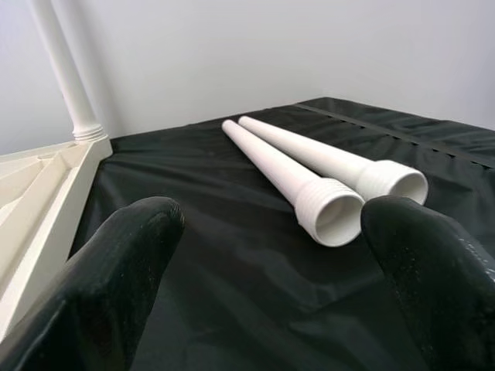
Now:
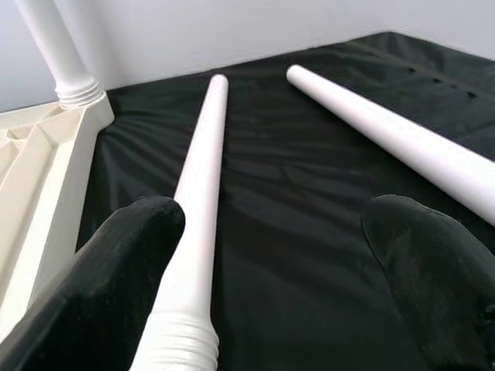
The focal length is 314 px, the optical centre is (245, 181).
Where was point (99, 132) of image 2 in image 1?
[100, 161]
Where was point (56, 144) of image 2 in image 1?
[69, 167]
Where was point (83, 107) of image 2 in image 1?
[91, 142]
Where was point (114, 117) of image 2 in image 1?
[112, 152]
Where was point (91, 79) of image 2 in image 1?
[98, 124]
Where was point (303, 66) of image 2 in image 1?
[256, 119]
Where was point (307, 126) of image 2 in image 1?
hidden
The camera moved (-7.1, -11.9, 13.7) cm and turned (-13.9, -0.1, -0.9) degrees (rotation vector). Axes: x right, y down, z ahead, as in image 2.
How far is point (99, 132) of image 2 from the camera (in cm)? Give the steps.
Same point in image 1: (100, 161)
Lens distortion: small
Corrected for the turn = (100, 161) rotated by (13.9, 0.1, 0.9) degrees = (95, 79)
Shift in y = 79 - 132 = -53 px
Pixels from centre = 79 - 181 = -102 px
Depth = (focal length * move down - pixels from centre * move ahead) / shift = (314 * (-11.9) - (-102) * 13.7) / (-53) = (-3736.6 - (-1397.4)) / (-53) = -2339.2 / (-53) = 44.1 cm
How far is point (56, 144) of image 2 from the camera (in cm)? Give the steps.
Same point in image 1: (69, 167)
Lens distortion: small
Corrected for the turn = (69, 167) rotated by (13.9, 0.1, 0.9) degrees = (63, 85)
Shift in y = 85 - 144 = -59 px
Pixels from centre = 85 - 181 = -96 px
Depth = (focal length * move down - pixels from centre * move ahead) / shift = (314 * (-11.9) - (-96) * 13.7) / (-59) = (-3736.6 - (-1315.2)) / (-59) = -2421.4 / (-59) = 41.0 cm
